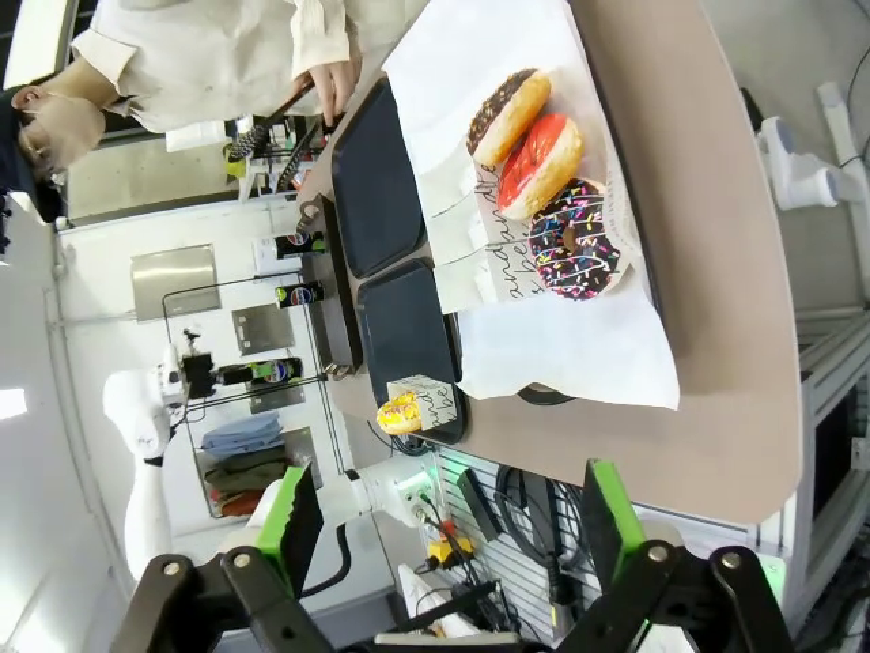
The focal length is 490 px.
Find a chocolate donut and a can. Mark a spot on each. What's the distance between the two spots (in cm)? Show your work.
Chocolate donut: at (572, 250), depth ~ 34.8 cm
Can: at (309, 293), depth ~ 111.5 cm
Difference across the image ~ 39.6 cm
Depth difference = 111.5 - 34.8 = 76.7 cm
Distance = sqrt(difference across the image**2 + depth difference**2) = sqrt(39.6**2 + 76.7**2) = 86.3 cm
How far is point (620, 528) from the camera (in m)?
0.098
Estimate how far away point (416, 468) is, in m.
1.172
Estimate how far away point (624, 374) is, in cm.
35.8
